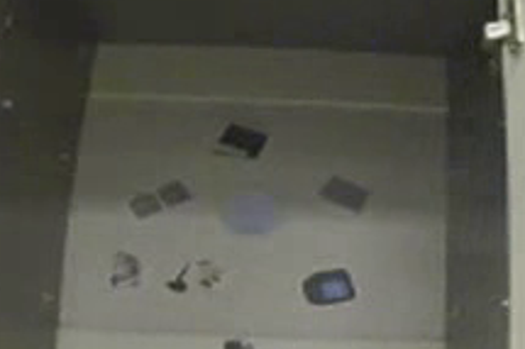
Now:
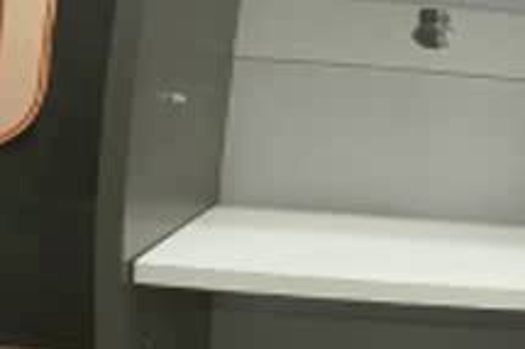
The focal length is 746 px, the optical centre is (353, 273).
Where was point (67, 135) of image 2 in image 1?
out of view
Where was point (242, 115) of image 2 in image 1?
out of view
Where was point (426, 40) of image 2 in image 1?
out of view
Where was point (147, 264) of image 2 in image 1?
out of view
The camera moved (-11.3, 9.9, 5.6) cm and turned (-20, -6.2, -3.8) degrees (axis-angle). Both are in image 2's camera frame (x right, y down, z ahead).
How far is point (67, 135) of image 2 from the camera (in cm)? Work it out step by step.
In image 1: out of view, so can't triangulate
Depth ≈ 82.4 cm
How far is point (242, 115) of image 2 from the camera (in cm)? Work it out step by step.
In image 1: out of view, so can't triangulate
Depth ≈ 71.0 cm
